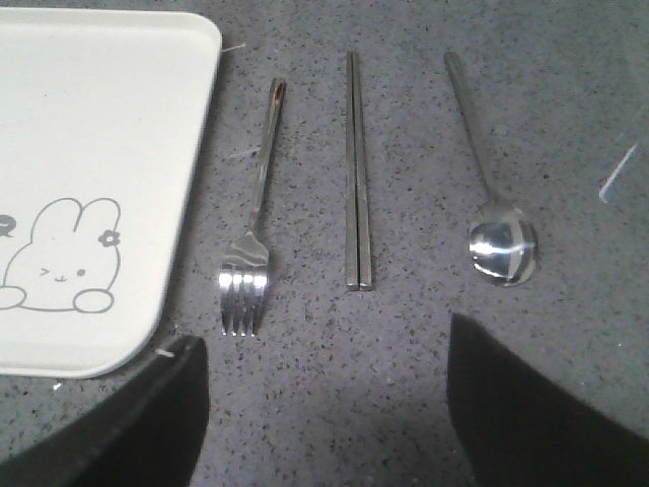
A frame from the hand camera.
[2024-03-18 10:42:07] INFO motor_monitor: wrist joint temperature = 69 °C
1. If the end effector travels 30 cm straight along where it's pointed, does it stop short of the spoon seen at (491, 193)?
no
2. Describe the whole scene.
A metal fork, a pair of metal chopsticks and a metal spoon are laid out in a row on a dark speckled surface. To their left is a white tray with a simple bunny drawing on it. Two dark, blurry gripper fingers show at the bottom of the view.
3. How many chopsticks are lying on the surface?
Two chopsticks
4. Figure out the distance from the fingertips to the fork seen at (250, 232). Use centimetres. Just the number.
17.3
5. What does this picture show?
It shows metal cutlery laid out beside a white tray on a dark speckled surface, seen from just above a gripper.
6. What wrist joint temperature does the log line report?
69 °C
